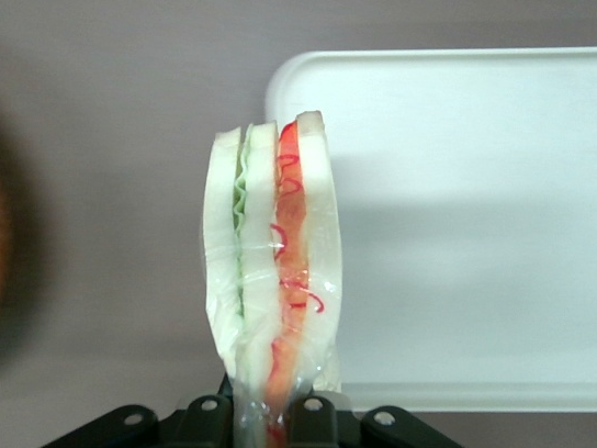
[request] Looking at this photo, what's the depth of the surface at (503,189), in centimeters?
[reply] About 29.9 cm.
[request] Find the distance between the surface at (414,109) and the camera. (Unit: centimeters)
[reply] About 29.1 cm.
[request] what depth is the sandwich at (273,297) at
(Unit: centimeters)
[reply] About 13.6 cm.
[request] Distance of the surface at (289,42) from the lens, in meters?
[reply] About 0.289 m.
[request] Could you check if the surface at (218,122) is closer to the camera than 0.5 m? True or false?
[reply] True.
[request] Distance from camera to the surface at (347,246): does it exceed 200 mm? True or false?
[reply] True.
